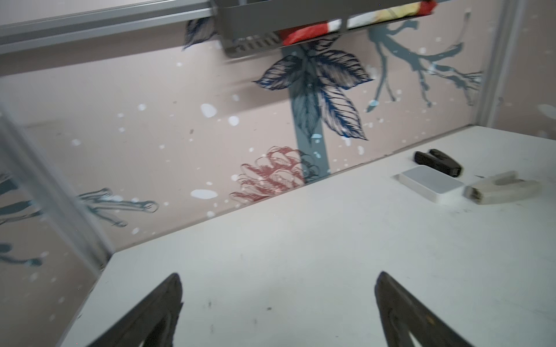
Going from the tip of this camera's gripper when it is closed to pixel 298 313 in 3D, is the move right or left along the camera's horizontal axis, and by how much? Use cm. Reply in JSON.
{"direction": "right", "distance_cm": 3.1}

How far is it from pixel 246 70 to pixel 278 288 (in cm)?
42.4

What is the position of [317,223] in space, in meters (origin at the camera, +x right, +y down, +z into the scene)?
(0.088, 0.106, 0.414)

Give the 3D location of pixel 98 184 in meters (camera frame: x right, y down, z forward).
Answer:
(-0.403, 0.031, 0.441)

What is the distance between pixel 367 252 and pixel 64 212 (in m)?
0.620

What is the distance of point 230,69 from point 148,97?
18.2 centimetres

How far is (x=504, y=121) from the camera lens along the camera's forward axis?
0.633m

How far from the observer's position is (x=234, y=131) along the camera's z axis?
0.490m

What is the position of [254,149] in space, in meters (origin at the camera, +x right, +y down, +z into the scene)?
(-0.059, -0.051, 0.521)

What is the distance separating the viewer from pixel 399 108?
0.602 metres

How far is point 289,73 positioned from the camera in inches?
18.95

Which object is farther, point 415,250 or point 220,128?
point 220,128

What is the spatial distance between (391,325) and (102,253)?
0.635 metres

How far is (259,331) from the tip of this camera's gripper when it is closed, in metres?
0.232

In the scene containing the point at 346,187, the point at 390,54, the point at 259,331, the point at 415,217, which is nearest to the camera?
the point at 259,331

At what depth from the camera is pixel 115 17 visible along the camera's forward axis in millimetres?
337

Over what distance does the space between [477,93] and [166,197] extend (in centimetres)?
101.1

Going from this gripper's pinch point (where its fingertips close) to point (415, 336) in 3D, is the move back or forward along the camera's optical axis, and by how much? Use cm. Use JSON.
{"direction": "back", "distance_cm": 2.7}

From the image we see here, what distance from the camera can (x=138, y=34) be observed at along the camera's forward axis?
0.377 m

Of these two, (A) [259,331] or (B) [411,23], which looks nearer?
(A) [259,331]

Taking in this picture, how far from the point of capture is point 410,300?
0.242 ft

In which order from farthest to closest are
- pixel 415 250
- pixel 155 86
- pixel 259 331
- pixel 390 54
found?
pixel 390 54 > pixel 155 86 > pixel 415 250 > pixel 259 331

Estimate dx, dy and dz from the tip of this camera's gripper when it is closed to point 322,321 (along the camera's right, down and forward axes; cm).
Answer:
(6.1, 14.0, 16.4)

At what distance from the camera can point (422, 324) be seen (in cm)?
6.5

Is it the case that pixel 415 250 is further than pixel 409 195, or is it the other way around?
pixel 409 195

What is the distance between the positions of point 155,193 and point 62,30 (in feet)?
1.061

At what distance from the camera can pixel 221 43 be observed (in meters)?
0.421
